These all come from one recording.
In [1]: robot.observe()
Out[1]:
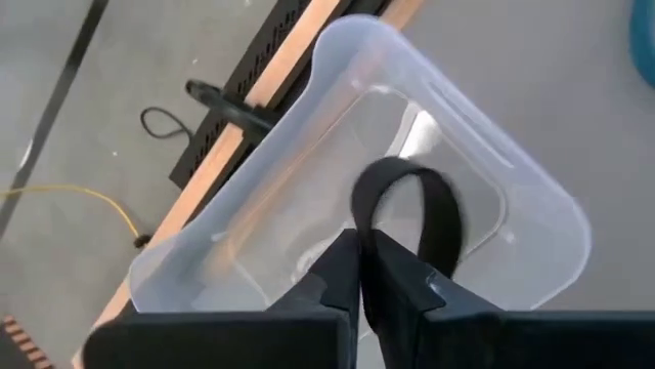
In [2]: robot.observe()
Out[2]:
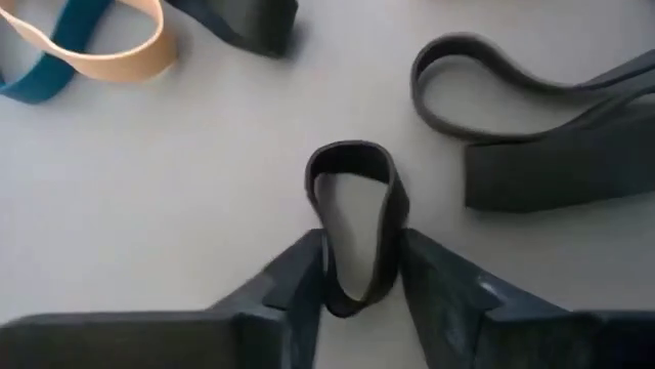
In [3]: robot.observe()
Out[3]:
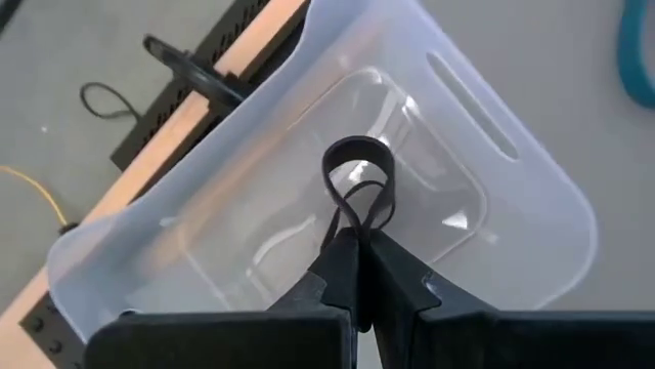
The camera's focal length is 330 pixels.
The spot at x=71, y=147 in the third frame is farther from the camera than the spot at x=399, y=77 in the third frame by 1.05 m.
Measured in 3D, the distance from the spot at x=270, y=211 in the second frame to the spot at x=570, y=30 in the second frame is 0.12 m.
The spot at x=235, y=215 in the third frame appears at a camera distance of 0.22 m.
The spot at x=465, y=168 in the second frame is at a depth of 0.10 m.
